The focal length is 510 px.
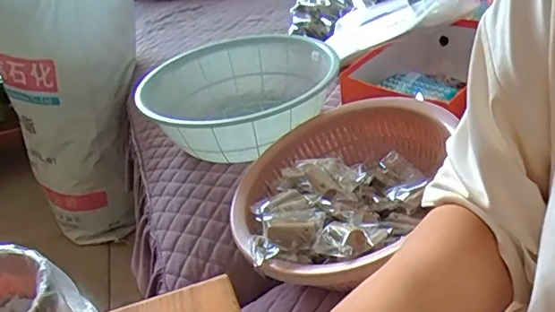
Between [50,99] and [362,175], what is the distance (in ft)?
2.78

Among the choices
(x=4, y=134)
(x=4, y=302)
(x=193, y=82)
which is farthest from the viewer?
(x=4, y=134)

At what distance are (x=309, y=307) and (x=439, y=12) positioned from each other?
54.2cm

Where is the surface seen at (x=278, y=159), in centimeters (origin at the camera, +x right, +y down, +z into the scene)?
(0.2, 0.4, 69.1)

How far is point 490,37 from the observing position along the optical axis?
276 mm

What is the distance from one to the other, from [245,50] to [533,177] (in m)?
0.73

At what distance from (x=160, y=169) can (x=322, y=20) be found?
515 millimetres

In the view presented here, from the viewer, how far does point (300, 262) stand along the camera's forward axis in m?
0.52

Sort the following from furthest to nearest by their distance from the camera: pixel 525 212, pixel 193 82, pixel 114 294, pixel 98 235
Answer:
pixel 98 235
pixel 114 294
pixel 193 82
pixel 525 212

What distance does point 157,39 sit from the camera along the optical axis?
1402 mm

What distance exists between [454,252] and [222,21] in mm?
1206

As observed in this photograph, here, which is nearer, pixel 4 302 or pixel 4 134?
pixel 4 302

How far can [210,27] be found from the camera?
1363 millimetres

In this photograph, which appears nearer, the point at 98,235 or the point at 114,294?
the point at 114,294

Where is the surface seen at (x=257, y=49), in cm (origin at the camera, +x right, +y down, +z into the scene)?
(-3.8, -20.1, 95.7)

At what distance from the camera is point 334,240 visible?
0.53m

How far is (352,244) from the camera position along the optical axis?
0.50 meters

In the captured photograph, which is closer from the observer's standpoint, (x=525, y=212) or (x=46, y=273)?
(x=525, y=212)

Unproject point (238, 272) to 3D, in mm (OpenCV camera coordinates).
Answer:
(-51, 152, 662)

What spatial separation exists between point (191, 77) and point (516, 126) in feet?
2.38

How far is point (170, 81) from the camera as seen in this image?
883 mm

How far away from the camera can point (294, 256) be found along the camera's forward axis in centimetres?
52.3

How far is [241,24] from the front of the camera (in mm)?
1362
